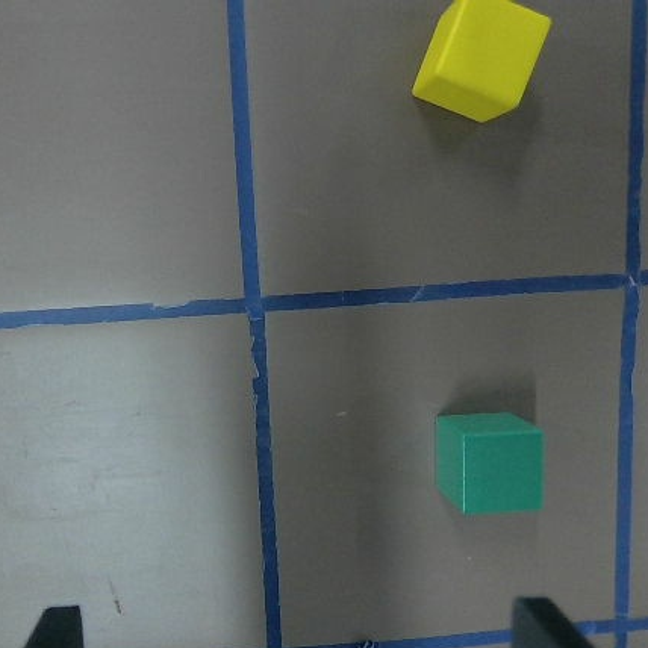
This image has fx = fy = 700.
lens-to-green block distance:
0.410 metres
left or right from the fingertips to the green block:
Right
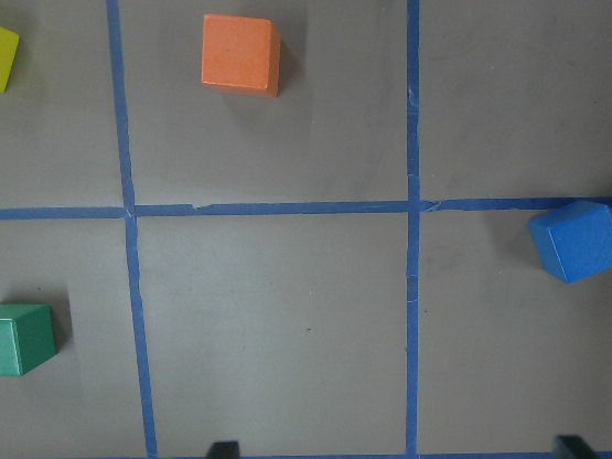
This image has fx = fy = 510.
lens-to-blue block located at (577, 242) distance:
0.394 metres
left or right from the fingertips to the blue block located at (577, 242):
Right
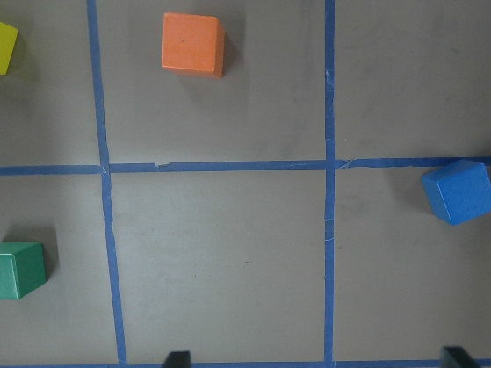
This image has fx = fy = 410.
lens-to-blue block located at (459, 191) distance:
0.395 metres
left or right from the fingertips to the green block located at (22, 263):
Left
